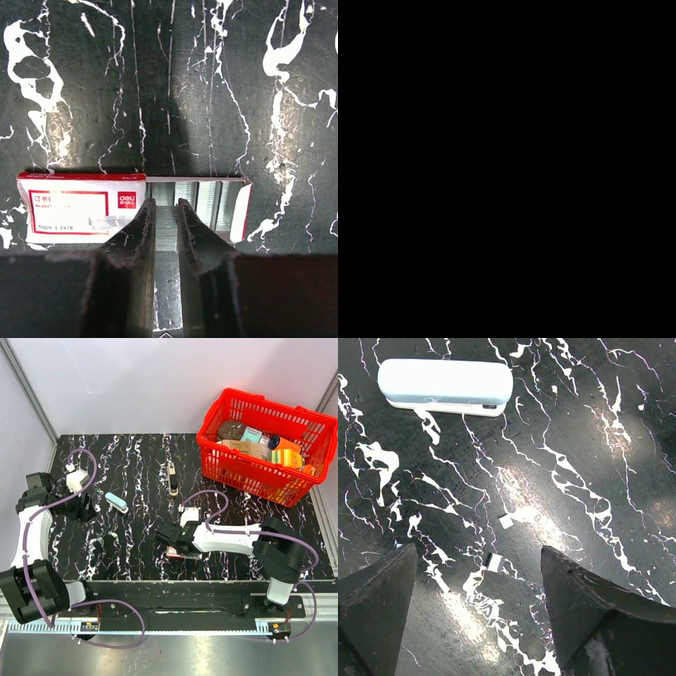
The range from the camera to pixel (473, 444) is 28 cm.
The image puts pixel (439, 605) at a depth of 28 cm.
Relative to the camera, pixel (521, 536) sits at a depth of 29 cm.
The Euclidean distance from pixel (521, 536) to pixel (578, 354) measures 18 cm.
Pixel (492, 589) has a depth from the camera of 29 cm.
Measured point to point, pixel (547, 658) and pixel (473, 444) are 22 cm apart.
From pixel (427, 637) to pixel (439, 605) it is 3 cm.
